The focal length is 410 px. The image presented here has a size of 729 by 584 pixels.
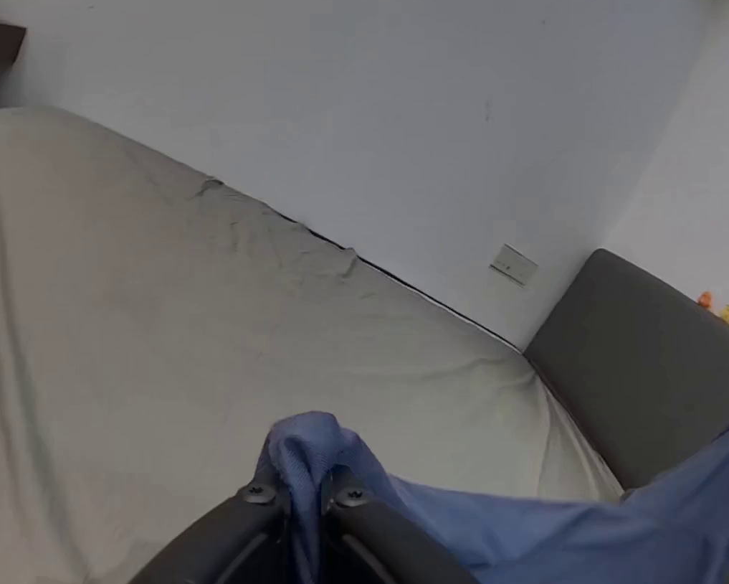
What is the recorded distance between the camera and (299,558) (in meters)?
0.087

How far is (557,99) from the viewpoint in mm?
1201

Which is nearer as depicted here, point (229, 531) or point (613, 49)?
point (229, 531)

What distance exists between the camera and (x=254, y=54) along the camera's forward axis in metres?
1.086

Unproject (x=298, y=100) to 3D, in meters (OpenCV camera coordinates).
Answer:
(-0.191, -0.593, 1.156)

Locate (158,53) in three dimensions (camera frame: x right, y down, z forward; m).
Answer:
(-0.637, -0.773, 1.044)

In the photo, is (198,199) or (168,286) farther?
(198,199)

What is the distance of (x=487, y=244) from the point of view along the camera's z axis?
54.53 inches

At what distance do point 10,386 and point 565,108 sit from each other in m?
1.563

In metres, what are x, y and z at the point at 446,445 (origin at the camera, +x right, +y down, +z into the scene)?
(0.144, 0.257, 0.655)

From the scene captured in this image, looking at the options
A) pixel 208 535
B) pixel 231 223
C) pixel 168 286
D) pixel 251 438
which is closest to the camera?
pixel 208 535

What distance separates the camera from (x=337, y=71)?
1132 mm

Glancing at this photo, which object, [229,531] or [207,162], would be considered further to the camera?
[207,162]

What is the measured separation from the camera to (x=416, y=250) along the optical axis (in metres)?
1.377

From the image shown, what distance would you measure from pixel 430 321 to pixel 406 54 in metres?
0.818

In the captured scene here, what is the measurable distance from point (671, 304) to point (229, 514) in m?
1.276

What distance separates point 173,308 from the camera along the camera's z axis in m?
0.557

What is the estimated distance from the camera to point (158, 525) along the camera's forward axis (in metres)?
0.281

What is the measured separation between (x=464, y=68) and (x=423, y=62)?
0.132 meters

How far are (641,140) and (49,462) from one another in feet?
5.919

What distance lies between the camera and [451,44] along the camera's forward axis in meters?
1.120

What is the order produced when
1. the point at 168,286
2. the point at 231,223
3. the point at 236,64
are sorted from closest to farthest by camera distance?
the point at 168,286 → the point at 231,223 → the point at 236,64

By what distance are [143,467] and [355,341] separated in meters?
0.522
